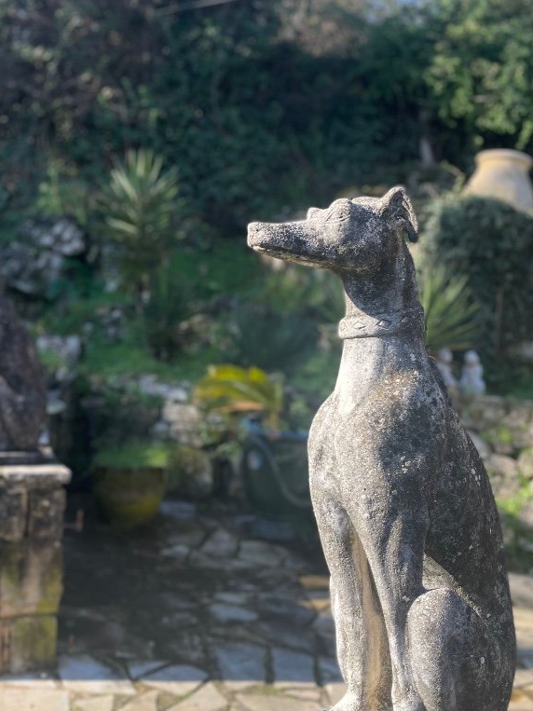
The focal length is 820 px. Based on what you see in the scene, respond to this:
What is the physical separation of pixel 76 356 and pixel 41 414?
4.73m

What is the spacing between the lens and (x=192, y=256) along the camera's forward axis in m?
11.3

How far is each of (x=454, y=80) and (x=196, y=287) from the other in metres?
5.17

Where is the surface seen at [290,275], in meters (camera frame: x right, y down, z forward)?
(0.27, -0.92, 9.42)

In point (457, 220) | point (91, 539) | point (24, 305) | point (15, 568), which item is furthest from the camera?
point (24, 305)

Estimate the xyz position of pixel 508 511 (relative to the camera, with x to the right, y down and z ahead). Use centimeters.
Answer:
(200, 129, 691)

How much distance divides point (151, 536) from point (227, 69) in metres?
8.23

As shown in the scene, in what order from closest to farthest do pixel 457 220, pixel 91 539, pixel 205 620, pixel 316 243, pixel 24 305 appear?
pixel 316 243
pixel 205 620
pixel 91 539
pixel 457 220
pixel 24 305

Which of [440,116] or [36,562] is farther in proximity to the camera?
[440,116]

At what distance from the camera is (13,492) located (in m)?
4.20

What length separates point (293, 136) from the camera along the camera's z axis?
12.7 meters

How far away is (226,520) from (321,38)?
9.10 metres

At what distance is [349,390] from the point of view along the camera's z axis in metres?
1.92

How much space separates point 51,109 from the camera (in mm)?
12056

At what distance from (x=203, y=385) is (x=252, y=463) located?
0.83 m

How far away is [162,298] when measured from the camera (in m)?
8.93

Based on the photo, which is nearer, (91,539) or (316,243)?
(316,243)

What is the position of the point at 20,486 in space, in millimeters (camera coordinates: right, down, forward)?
(-1295, 691, 4214)

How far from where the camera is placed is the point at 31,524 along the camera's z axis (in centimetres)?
425

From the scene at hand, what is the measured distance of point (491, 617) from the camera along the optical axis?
1971mm

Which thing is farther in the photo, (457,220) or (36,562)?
(457,220)

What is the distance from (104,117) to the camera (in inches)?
462

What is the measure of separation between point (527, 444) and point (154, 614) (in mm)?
3773
